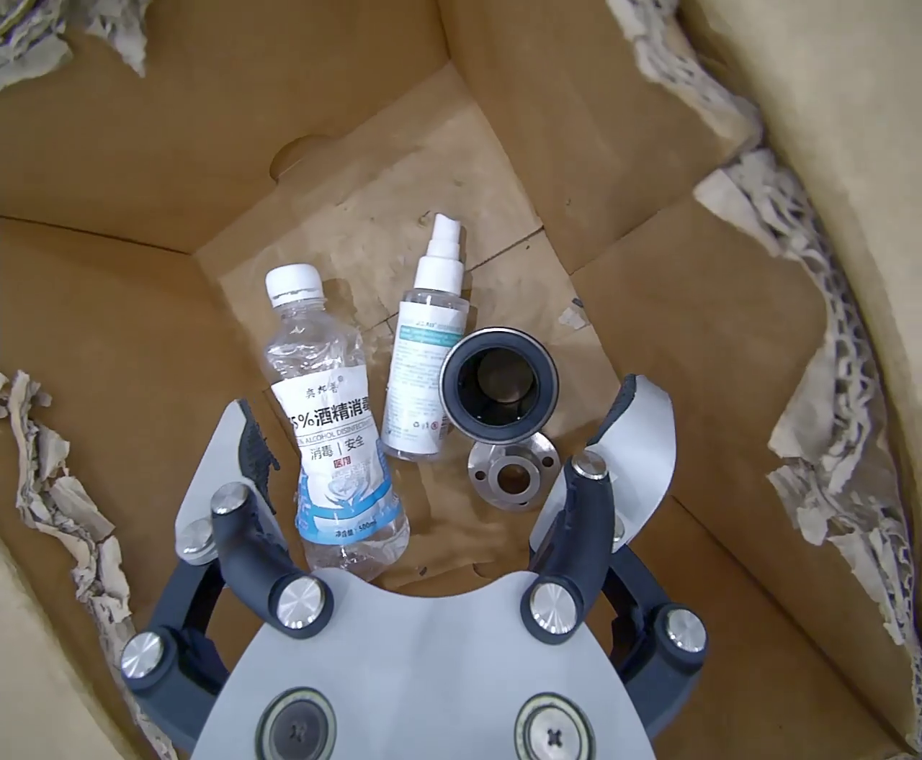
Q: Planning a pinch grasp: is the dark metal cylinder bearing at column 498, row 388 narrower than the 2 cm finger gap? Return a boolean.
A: False
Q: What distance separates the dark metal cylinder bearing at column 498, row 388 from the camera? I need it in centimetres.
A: ~21.7 cm
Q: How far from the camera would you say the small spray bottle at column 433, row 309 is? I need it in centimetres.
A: ~19.5 cm
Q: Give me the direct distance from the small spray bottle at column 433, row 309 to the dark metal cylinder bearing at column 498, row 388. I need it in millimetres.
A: ~64 mm
